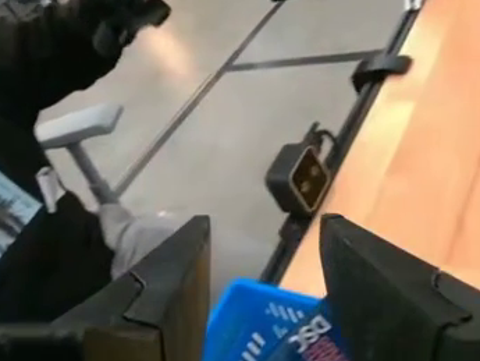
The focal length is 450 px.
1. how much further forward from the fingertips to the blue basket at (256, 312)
around 14.7 cm
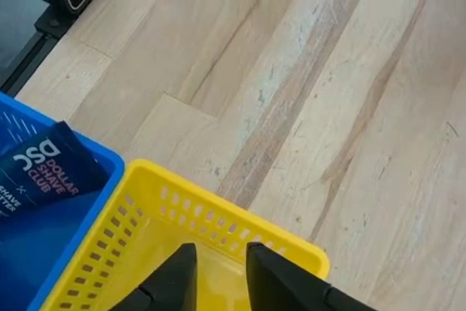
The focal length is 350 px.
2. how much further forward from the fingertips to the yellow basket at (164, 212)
around 10.6 cm
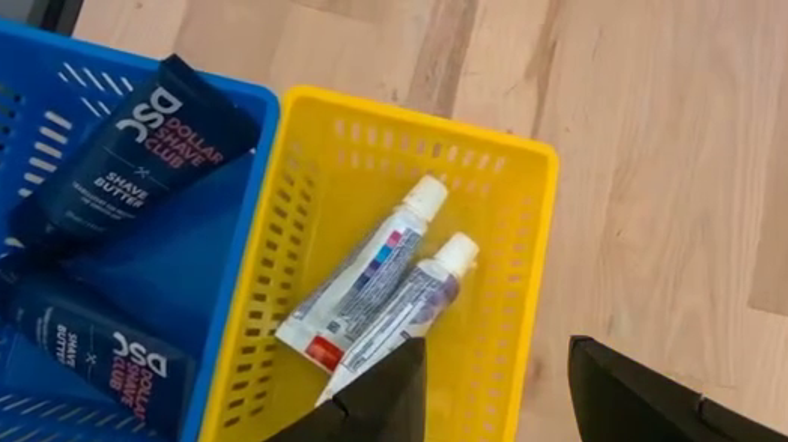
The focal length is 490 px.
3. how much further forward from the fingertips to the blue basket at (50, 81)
around 11.2 cm
